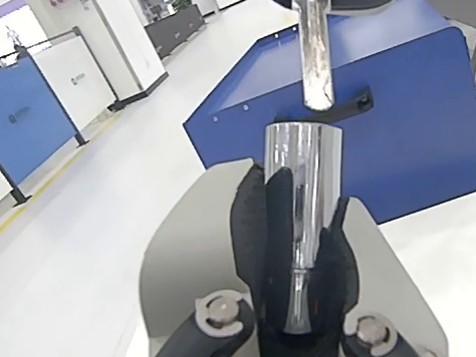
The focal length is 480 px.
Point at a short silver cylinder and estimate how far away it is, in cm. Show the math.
Location: (310, 149)
Edge pixels: (297, 333), (304, 123)
Size in pixels = √((304 - 297)² + (333 - 123)²) = 210 px
True size ≈ 5.2 cm
Distance = focal length × true size / size in pixels = 480 × 5.2 / 210 = 11.9 cm
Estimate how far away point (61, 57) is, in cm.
543.2
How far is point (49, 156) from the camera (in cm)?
481.1
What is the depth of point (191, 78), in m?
5.898
